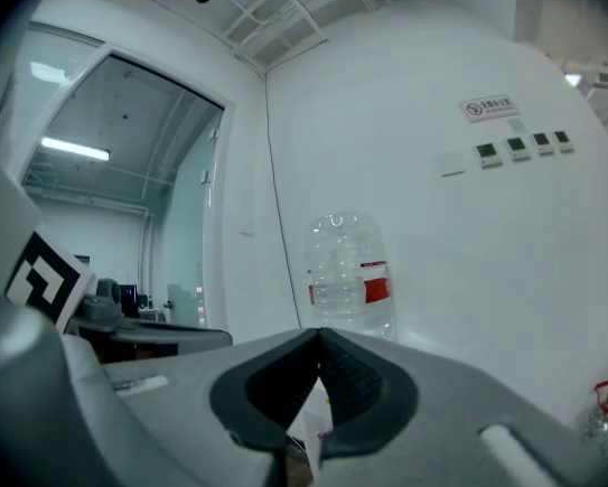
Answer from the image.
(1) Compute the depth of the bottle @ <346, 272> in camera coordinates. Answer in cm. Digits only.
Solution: 41.9
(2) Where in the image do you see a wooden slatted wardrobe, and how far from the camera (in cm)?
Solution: not in the image
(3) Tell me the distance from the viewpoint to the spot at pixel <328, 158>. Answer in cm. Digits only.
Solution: 76.2
